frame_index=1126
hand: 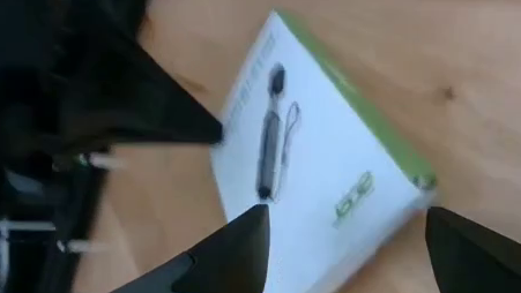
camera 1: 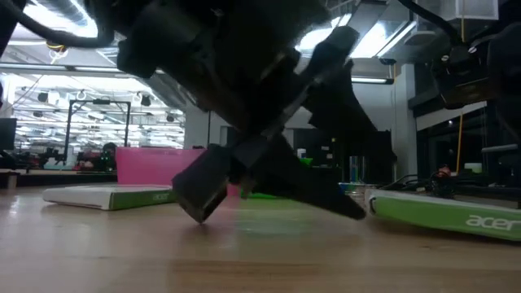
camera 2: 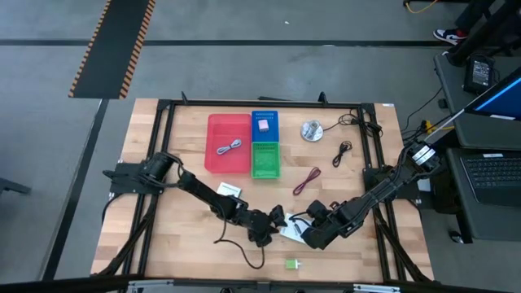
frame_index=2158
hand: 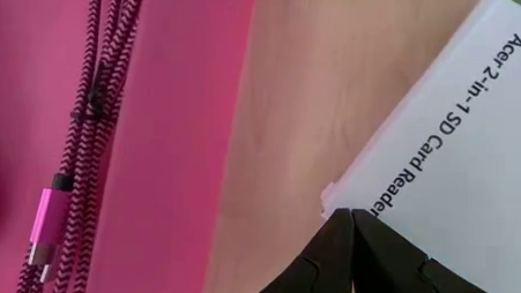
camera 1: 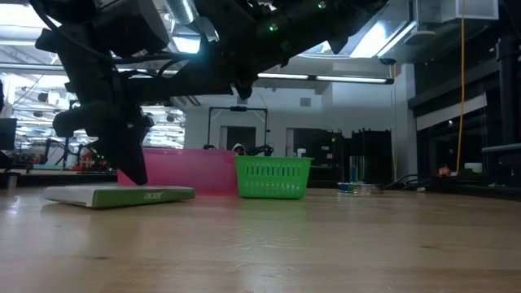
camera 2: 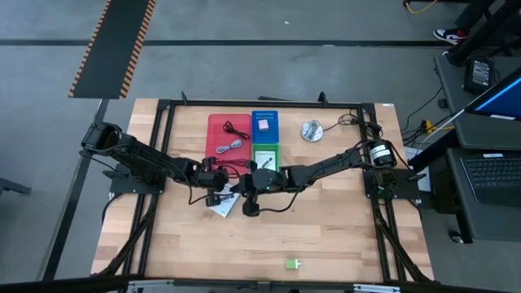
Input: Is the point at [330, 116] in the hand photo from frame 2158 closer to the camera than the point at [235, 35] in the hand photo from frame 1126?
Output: yes
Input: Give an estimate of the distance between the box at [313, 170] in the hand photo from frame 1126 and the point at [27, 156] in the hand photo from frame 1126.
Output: 5.2 in
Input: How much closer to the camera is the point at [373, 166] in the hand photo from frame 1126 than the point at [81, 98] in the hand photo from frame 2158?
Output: 0.9 in
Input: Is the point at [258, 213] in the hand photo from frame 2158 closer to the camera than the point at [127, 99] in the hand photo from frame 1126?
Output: yes
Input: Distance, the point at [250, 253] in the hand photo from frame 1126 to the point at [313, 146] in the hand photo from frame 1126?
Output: 2.7 in
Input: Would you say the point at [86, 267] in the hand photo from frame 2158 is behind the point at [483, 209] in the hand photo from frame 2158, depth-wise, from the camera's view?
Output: yes
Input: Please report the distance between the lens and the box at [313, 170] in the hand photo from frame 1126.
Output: 5.6 in
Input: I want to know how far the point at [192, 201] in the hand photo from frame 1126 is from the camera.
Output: 9.2 in
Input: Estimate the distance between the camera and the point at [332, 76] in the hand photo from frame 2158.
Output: 5.0 in
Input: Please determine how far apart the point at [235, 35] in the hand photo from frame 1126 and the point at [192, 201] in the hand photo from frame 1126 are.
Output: 4.0 in
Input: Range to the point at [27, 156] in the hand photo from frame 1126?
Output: 7.2 in
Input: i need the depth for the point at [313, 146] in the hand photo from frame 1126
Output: 5.8 in
